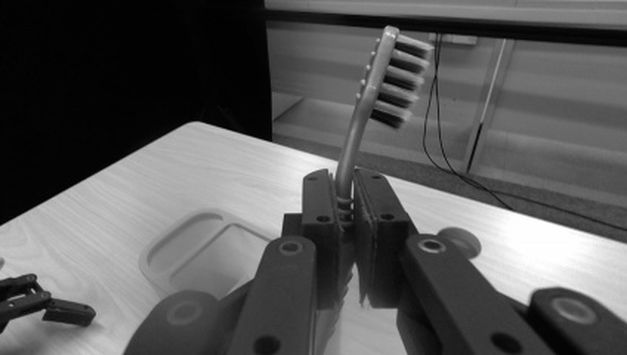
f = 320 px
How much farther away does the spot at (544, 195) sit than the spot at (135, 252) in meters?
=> The spot at (544, 195) sits 1.0 m further back.
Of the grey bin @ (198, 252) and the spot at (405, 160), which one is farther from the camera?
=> I'd go with the spot at (405, 160).
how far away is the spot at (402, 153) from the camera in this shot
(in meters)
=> 1.7 m.
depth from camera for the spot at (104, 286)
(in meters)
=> Looks like 0.4 m.
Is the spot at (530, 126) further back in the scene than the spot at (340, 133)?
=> no
